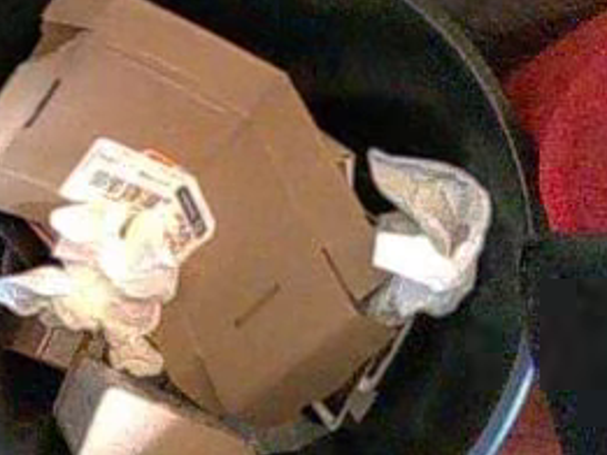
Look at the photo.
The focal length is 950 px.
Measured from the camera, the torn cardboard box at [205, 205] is 50 centimetres away.
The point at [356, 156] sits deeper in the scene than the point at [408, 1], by 9 centimetres.
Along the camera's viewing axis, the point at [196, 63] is 46 centimetres out.
